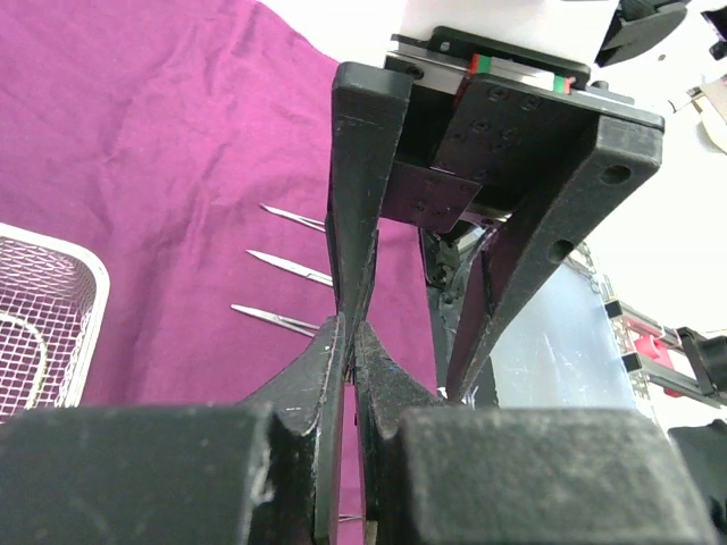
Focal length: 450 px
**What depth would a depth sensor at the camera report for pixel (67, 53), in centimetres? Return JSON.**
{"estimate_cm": 38.4}

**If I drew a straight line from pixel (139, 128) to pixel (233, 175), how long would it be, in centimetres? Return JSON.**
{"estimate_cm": 9.0}

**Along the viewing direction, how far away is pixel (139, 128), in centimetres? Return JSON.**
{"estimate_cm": 39.3}

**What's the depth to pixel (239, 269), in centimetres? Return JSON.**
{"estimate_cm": 39.2}

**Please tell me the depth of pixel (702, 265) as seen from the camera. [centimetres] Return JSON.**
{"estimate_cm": 132.2}

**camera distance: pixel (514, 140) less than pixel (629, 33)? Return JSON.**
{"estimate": true}

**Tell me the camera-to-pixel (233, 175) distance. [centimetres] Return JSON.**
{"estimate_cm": 43.4}

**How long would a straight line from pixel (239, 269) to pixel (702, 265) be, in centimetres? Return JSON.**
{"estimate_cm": 147.7}

